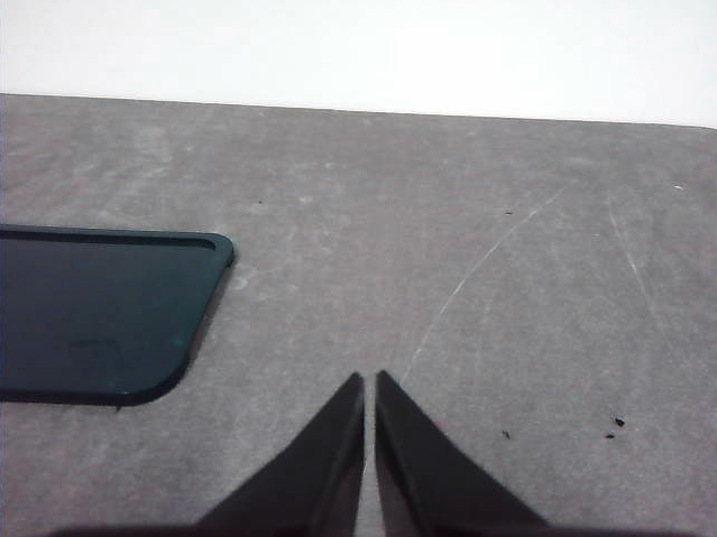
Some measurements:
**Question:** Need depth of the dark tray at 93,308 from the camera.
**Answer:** 0.318 meters.

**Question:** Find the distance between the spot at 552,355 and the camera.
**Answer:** 0.303 meters.

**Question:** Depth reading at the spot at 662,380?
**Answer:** 0.288 meters.

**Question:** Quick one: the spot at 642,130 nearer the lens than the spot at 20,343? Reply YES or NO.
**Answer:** NO.

